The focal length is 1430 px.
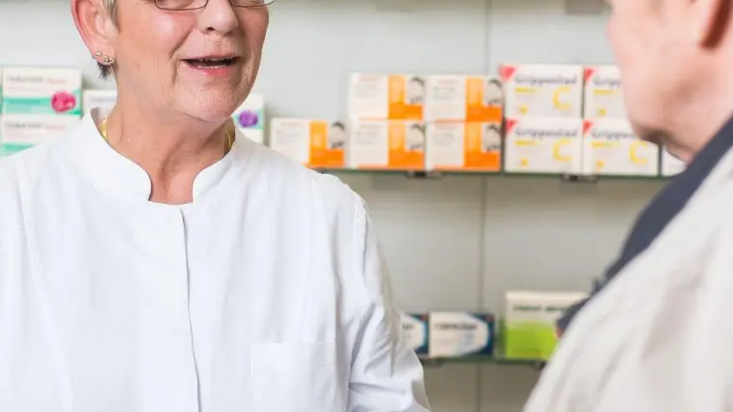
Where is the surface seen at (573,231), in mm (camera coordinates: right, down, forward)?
(532, 66, 3683)

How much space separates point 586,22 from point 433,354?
943 mm

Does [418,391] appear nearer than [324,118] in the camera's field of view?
Yes

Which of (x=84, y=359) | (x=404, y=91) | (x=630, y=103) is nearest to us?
(x=630, y=103)

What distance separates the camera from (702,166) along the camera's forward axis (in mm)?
1011

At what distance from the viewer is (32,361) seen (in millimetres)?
1993

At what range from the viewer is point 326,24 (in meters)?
3.58

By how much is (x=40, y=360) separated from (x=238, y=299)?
0.97 ft

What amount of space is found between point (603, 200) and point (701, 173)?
2694 millimetres

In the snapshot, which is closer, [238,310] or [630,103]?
[630,103]

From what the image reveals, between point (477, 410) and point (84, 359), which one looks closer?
point (84, 359)

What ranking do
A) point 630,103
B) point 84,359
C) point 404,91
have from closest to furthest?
point 630,103 < point 84,359 < point 404,91

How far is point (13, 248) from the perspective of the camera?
6.71ft

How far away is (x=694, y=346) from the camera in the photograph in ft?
2.89

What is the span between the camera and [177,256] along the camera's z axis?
2085 mm

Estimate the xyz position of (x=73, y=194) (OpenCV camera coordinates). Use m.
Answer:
(-0.43, -0.02, 2.12)

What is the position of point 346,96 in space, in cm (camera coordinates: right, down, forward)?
(-5, -27, 352)

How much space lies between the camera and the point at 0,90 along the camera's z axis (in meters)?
3.27

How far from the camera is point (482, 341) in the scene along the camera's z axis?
3.47 meters

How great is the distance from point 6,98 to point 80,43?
303mm

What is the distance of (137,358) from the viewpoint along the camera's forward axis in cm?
202

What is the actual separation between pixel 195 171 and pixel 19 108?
122cm

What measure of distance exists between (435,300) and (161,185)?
1577 mm
